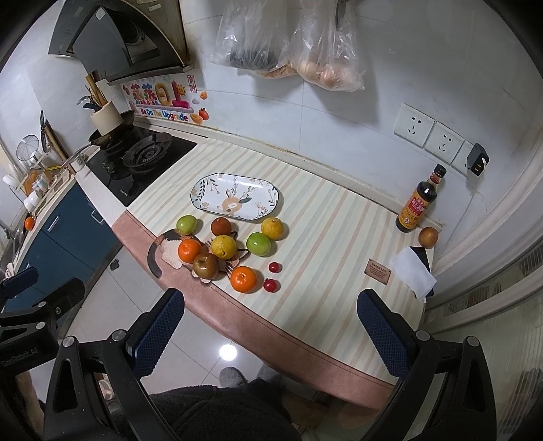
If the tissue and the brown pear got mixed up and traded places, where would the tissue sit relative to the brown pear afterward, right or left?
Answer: Left.
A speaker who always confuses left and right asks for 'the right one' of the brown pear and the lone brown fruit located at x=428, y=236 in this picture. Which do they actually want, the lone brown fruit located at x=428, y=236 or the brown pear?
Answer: The brown pear.
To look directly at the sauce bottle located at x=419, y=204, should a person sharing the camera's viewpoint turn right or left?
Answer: Right.
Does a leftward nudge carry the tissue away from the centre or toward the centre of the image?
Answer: Toward the centre.
